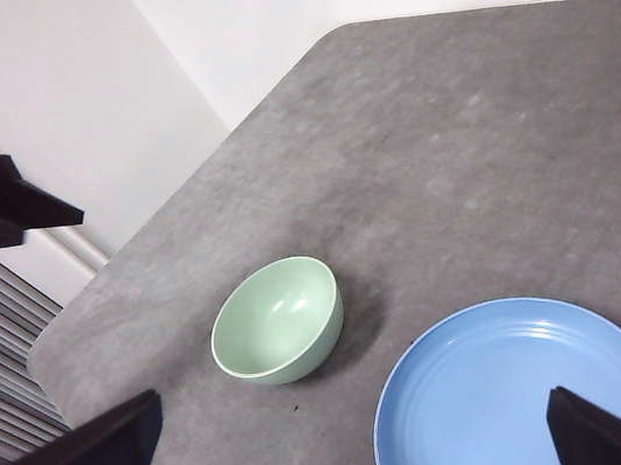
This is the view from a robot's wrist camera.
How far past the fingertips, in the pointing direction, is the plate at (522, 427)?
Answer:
207 millimeters
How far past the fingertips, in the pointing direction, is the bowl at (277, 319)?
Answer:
406 millimeters
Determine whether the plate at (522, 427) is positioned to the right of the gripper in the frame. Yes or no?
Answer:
yes
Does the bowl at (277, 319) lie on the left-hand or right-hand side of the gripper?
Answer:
left
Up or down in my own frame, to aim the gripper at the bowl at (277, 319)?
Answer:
down
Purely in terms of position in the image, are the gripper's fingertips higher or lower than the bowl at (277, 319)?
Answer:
lower
